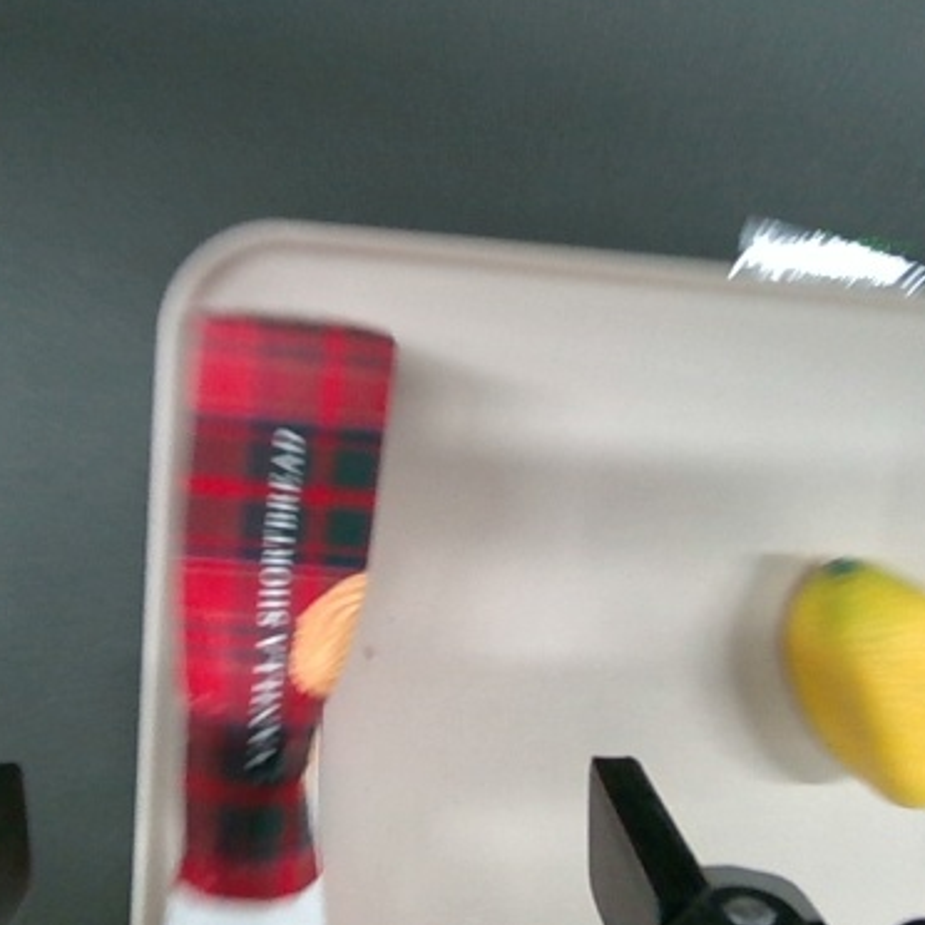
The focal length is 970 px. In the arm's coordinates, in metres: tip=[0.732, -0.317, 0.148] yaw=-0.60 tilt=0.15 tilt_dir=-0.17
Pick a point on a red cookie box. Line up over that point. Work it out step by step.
Red cookie box: pixel (279, 660)
Spot straight below the gripper: (289, 700)
Gap right in the image: about -0.001 m
Gap up in the image: about 0.009 m
Image right, in the arm's axes = (cos(yaw), sin(yaw)) = (cos(-0.60), sin(-0.60)) = (0.825, -0.565)
Image up, in the arm's axes = (-sin(yaw), cos(yaw)) = (0.565, 0.825)
Move = gap right * image right + gap up * image up = -0.001 * (0.825, -0.565) + 0.009 * (0.565, 0.825) = (0.004, 0.008) m
Target = tip + move = (0.732, -0.317) + (0.004, 0.008) = (0.736, -0.309) m
Distance to move = sqrt(0.004^2 + 0.008^2) = 0.009 m
Already lined up (within 0.02 m)? 0.009 < 0.02, so yes
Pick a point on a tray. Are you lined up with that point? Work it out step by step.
Tray: pixel (588, 473)
Spot straight below the gripper: (289, 700)
Gap right in the image: about 0.103 m
Gap up in the image: about 0.033 m
Image right, in the arm's axes = (cos(yaw), sin(yaw)) = (cos(-0.60), sin(-0.60)) = (0.825, -0.565)
Image up, in the arm's axes = (-sin(yaw), cos(yaw)) = (0.565, 0.825)
Move = gap right * image right + gap up * image up = 0.103 * (0.825, -0.565) + 0.033 * (0.565, 0.825) = (0.104, -0.031) m
Target = tip + move = (0.732, -0.317) + (0.104, -0.031) = (0.836, -0.348) m
Distance to move = sqrt(0.104^2 + (-0.031)^2) = 0.109 m
Lined up (within 0.02 m)? 0.109 >= 0.02, so no
